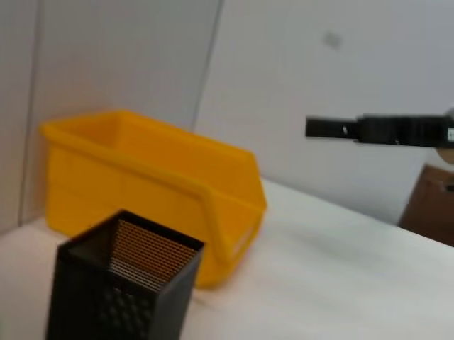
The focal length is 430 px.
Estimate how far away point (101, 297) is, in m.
0.259
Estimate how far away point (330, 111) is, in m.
0.734
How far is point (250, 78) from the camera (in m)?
0.758
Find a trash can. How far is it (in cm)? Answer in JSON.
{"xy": [153, 188], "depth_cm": 40.5}
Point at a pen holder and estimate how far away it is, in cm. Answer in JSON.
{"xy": [121, 284], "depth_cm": 25.1}
